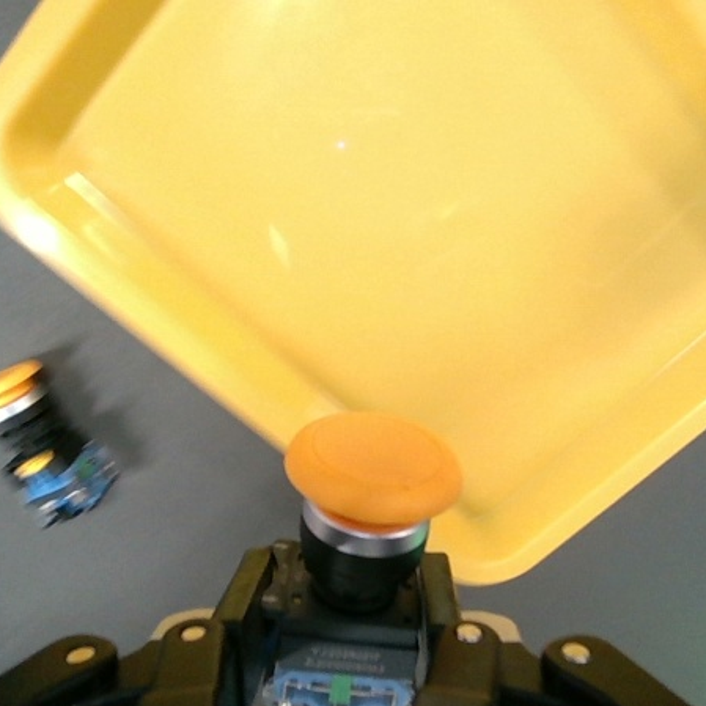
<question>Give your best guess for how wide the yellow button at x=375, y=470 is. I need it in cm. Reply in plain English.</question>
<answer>3.8 cm or so.</answer>
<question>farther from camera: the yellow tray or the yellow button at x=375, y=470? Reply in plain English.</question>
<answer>The yellow tray, by depth.</answer>
